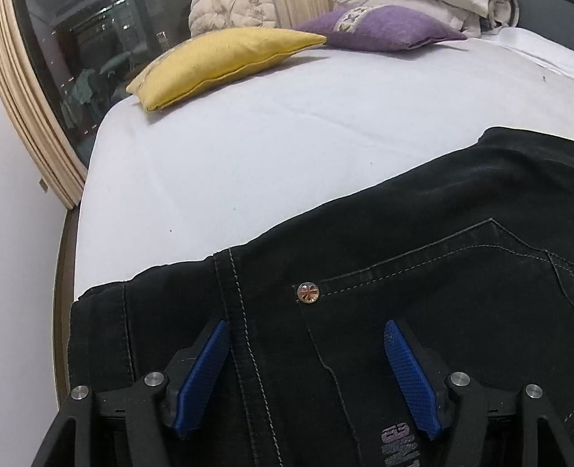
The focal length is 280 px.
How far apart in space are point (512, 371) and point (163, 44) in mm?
2590

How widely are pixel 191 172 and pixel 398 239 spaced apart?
0.748ft

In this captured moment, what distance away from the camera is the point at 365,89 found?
1.215ft

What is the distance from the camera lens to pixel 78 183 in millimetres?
1697

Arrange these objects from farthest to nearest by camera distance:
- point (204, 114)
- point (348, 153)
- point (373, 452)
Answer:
point (204, 114) > point (348, 153) > point (373, 452)

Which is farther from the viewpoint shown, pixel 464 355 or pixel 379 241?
pixel 379 241

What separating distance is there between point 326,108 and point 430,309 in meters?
0.295

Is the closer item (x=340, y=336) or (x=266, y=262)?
(x=340, y=336)

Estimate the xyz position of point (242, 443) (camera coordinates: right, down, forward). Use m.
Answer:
(-0.021, 0.086, 0.091)

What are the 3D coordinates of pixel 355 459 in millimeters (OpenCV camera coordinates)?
(25, 89, 80)

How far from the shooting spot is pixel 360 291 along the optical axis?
0.131 metres

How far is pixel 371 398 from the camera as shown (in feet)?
0.321

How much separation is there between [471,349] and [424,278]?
0.144 feet

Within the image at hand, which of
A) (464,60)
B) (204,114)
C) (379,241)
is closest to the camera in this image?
(379,241)

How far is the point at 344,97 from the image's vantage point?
35.6cm

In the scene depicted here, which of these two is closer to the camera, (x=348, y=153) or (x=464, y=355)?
(x=464, y=355)

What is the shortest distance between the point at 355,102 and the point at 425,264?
0.917 feet

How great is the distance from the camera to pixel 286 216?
200 millimetres

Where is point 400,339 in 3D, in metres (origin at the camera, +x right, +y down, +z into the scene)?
(0.042, 0.039, 0.092)

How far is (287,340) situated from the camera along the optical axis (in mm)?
123

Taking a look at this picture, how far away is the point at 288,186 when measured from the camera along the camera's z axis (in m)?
0.227

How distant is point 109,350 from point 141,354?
2.3 cm

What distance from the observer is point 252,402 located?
0.103m
